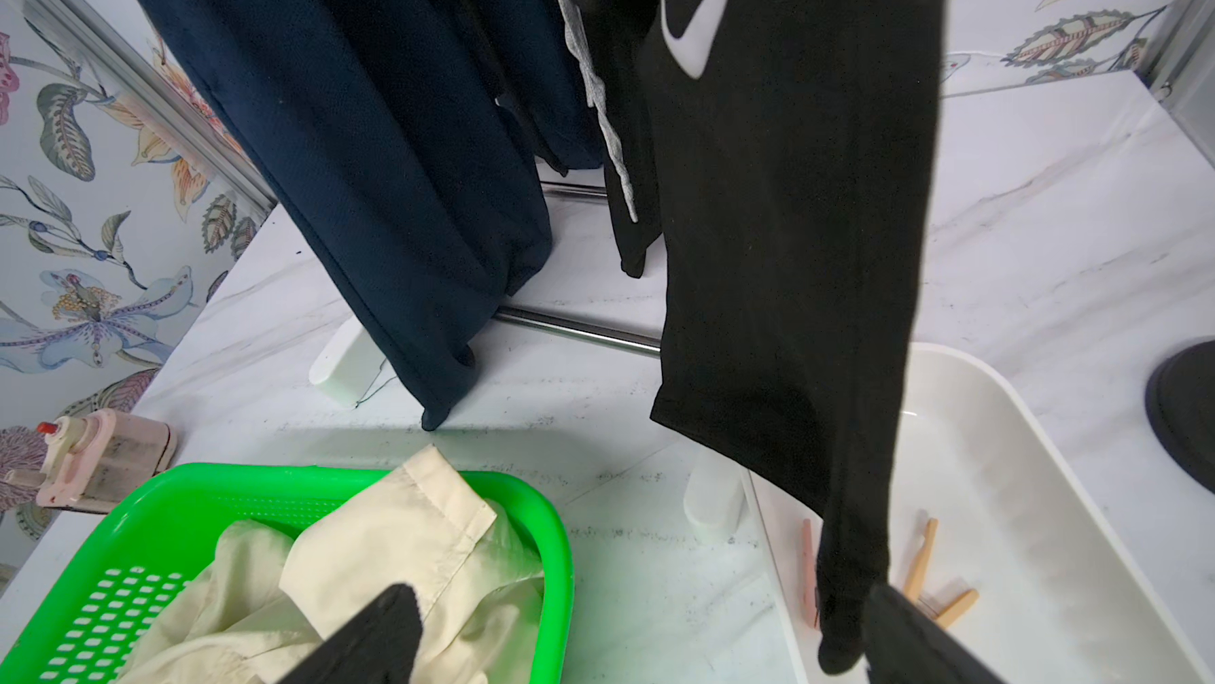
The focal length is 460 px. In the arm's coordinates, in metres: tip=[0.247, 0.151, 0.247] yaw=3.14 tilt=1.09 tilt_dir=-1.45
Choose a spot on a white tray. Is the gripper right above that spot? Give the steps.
White tray: pixel (1071, 629)
Where the gripper would land: (730, 669)
Offset right in the picture ≈ 0.185 m
Offset up in the picture ≈ 0.015 m
Picture right, in the arm's axes = (cos(yaw), sin(yaw)) = (cos(3.14), sin(3.14)) = (-1.000, 0.002)
Picture up, in the arm's axes = (-sin(yaw), cos(yaw)) = (-0.002, -1.000)
Move = offset right · picture right + offset up · picture up = 0.185 · (-1.000, 0.002) + 0.015 · (-0.002, -1.000) = (-0.185, -0.015) m
Goal = tip + move = (0.247, 0.151) + (-0.185, -0.015) = (0.062, 0.136) m
Length of the move = √((-0.185)² + (-0.015)²) = 0.186 m
Lined up (within 0.02 m)? 0.186 ≥ 0.02, so no
